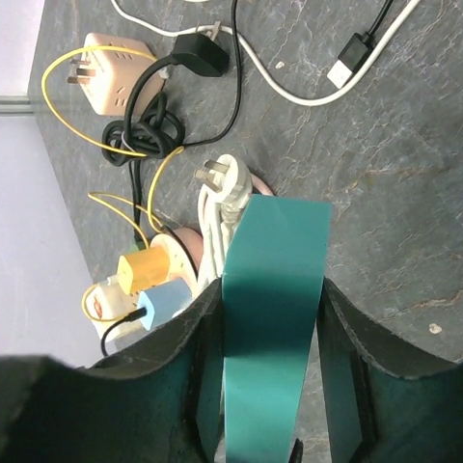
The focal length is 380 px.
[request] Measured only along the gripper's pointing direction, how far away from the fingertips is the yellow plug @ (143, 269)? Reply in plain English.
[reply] Still 13.4 cm.
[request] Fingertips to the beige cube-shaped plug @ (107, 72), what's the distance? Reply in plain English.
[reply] It measures 28.7 cm.
